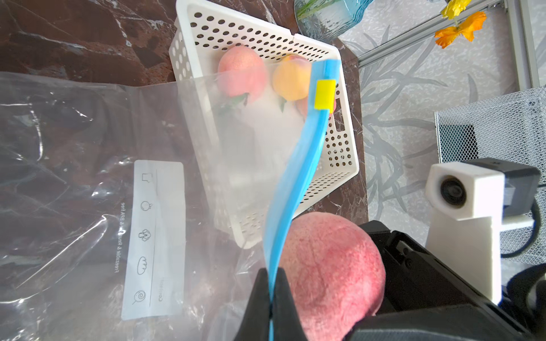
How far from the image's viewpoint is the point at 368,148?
74.6cm

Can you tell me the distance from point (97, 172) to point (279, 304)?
224mm

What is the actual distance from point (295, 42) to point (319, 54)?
0.095 m

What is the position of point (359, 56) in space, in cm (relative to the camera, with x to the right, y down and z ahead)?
(34.1, -41.3, 74.5)

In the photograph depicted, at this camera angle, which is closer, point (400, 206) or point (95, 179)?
point (95, 179)

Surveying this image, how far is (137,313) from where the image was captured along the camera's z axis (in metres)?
0.189

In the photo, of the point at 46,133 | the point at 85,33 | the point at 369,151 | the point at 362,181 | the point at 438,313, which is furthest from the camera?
the point at 369,151

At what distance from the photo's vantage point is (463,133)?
504 mm

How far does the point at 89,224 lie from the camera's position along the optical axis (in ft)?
0.612

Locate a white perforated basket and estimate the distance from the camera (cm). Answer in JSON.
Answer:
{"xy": [346, 141], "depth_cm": 44.1}

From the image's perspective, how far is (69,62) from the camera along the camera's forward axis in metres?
0.188

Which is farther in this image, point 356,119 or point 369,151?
point 369,151

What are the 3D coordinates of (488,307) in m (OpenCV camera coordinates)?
(0.137, 0.082, 0.121)

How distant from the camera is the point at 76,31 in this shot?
0.193 meters

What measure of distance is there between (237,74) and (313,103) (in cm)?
20.8

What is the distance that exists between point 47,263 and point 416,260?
31.5 centimetres

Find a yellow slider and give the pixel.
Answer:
[325, 95]

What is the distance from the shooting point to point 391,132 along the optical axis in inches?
27.19

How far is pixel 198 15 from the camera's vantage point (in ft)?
0.711
